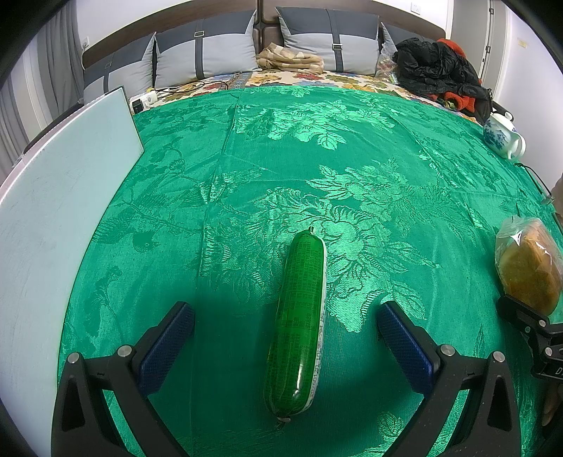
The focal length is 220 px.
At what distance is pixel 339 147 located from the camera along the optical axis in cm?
21.0

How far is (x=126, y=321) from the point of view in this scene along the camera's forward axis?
0.342 ft

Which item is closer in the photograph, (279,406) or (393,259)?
(279,406)

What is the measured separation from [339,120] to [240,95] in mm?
201

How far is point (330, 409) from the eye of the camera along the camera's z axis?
0.265 ft

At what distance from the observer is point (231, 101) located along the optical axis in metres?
0.31

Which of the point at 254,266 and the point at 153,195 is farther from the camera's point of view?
the point at 153,195

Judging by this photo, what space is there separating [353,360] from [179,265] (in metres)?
0.12

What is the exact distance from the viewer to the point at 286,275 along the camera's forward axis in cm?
10.7

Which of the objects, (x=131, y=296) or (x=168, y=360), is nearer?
(x=168, y=360)

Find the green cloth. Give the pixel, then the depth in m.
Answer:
(317,141), 0.217 m

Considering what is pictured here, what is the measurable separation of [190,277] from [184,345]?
4.2 centimetres

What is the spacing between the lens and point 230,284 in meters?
0.12

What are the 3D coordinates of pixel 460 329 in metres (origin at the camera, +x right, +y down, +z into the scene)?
(0.114, 0.057, 0.097)

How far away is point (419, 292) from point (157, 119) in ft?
1.46

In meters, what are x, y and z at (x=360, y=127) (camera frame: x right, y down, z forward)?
(0.100, -0.150, 0.245)

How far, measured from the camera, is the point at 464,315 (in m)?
0.10

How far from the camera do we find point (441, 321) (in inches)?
4.02
